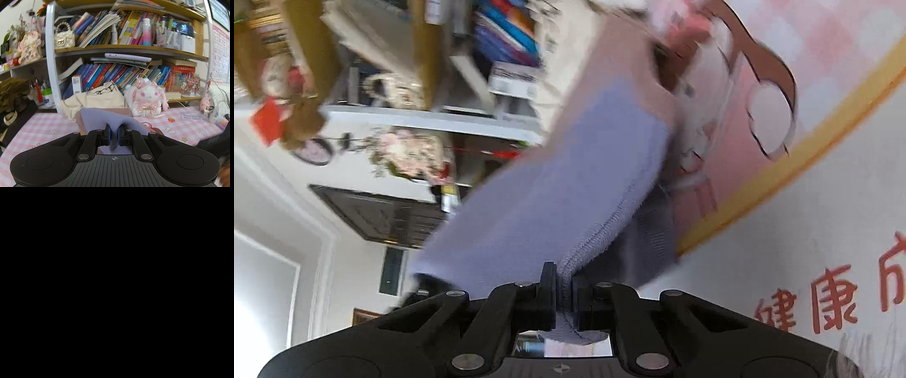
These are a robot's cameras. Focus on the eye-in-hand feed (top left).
**Hey, how wide's the white plush rabbit seen at (148, 99), in cm? Return JSON.**
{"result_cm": 17.8}

**The strawberry seen at (171, 119) — depth, in cm? Return JSON.**
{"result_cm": 45.5}

